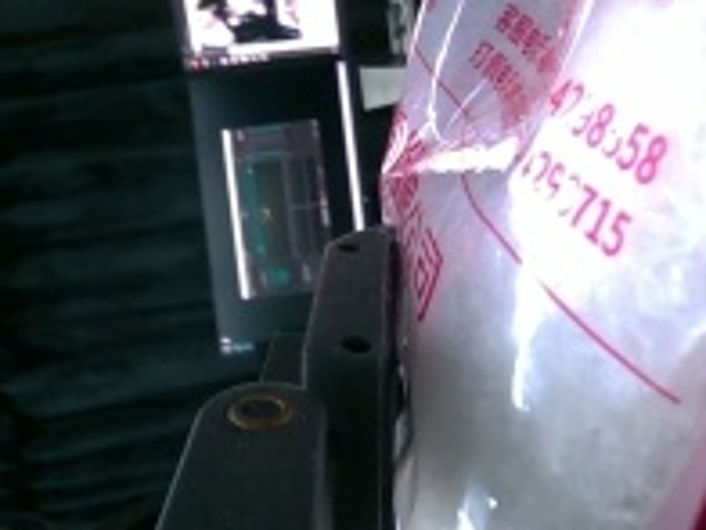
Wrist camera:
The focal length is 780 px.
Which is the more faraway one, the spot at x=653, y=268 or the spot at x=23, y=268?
Of the spot at x=653, y=268 and the spot at x=23, y=268, the one sitting further away is the spot at x=23, y=268.
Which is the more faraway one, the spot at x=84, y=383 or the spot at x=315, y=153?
Of the spot at x=84, y=383 and the spot at x=315, y=153, the one sitting further away is the spot at x=84, y=383.
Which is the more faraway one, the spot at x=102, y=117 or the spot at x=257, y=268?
Of the spot at x=102, y=117 and the spot at x=257, y=268, the one sitting further away is the spot at x=102, y=117.
